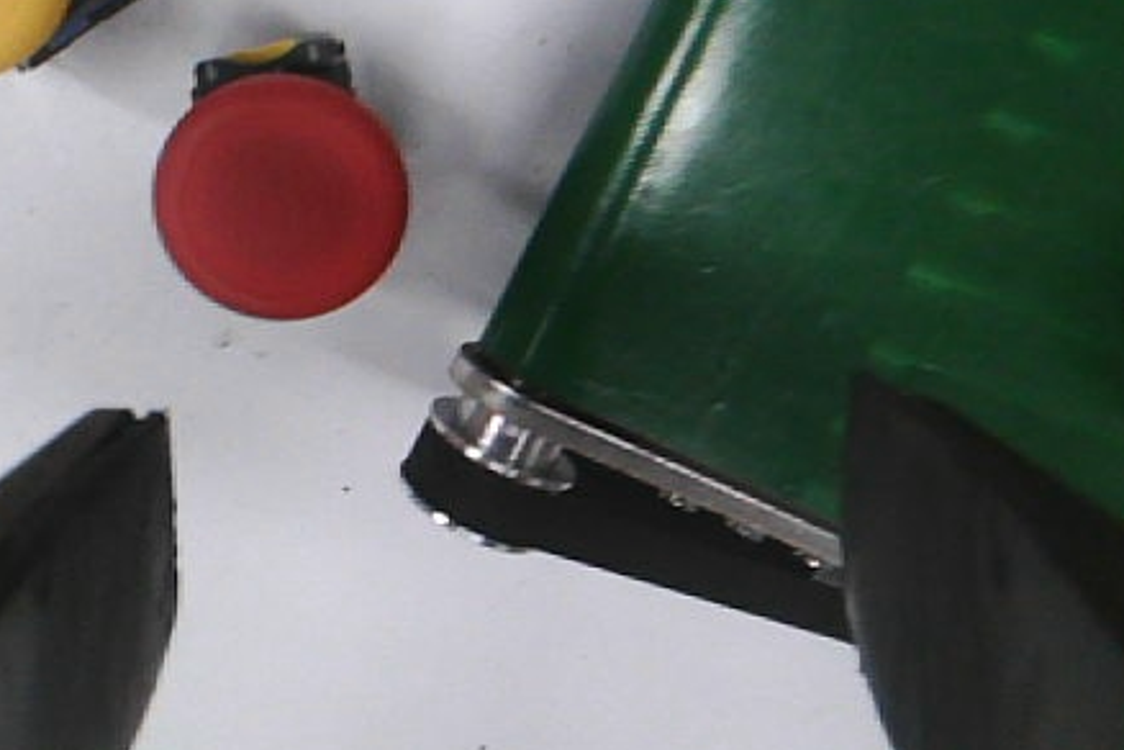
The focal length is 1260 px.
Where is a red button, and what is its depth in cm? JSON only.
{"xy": [281, 188], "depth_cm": 19.2}
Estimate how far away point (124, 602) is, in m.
0.104
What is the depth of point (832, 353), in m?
0.214
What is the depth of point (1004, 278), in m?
0.216
